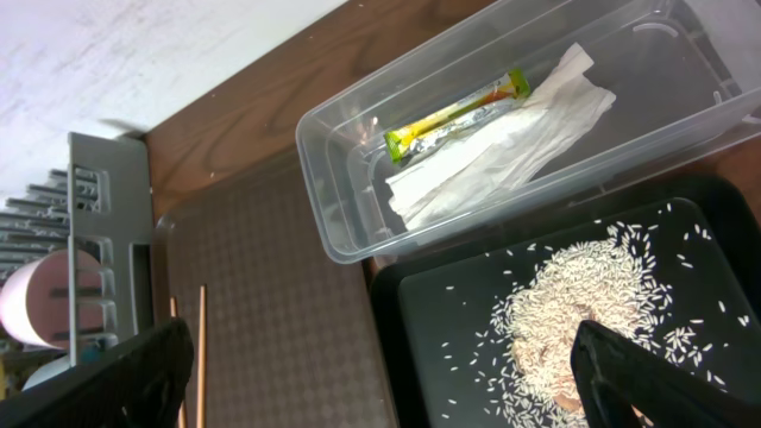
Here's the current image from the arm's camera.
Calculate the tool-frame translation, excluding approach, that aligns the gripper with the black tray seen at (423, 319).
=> Right by 4.1 cm, down by 16.5 cm.
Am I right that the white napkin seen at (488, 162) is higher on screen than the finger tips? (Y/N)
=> Y.
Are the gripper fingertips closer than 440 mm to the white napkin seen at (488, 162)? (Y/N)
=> Y.
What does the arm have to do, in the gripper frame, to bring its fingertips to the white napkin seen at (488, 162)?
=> Right by 9.6 cm, down by 3.0 cm, forward by 25.7 cm.
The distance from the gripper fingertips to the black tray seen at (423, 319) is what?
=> 27.1 cm.
